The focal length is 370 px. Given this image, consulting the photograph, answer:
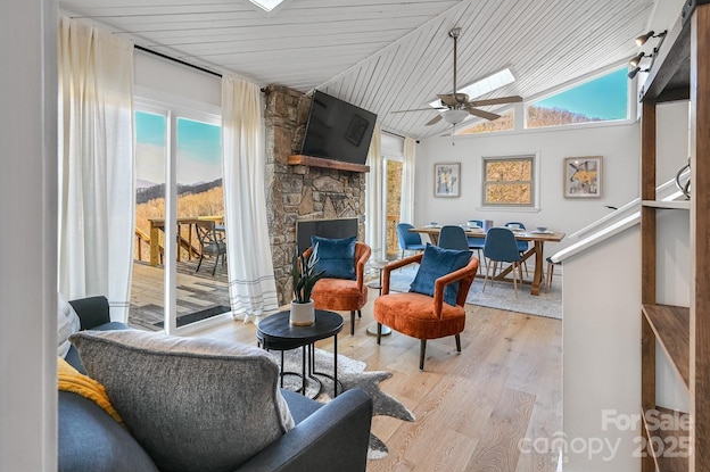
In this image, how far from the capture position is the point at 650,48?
475cm

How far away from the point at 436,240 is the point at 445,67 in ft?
8.50

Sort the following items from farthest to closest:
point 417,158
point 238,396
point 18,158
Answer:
point 417,158
point 238,396
point 18,158

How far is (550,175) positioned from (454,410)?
199 inches

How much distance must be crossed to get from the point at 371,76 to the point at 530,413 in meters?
3.79

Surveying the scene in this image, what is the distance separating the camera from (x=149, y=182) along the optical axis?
3.08 metres

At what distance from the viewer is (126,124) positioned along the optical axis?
273cm

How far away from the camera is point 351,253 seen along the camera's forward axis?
381cm

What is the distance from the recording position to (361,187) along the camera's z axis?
557cm

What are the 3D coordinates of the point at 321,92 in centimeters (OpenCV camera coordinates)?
(-37, -159, 414)

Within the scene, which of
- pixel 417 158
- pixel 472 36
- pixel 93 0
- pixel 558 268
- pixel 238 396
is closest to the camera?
pixel 238 396

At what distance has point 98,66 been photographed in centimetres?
252

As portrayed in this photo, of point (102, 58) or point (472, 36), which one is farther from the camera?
point (472, 36)

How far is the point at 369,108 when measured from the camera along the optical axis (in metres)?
5.26

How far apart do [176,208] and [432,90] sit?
12.0 ft

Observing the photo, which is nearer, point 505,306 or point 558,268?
point 505,306

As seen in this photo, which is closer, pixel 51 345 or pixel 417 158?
pixel 51 345

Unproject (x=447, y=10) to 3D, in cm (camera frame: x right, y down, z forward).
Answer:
(81, -197, 326)

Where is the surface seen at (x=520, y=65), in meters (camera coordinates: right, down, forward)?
(2.20, -2.27, 4.96)

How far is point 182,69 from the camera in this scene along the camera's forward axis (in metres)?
3.15

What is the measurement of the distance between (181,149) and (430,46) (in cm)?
273

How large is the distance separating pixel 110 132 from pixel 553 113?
615 cm

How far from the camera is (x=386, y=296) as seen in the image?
3.04 m
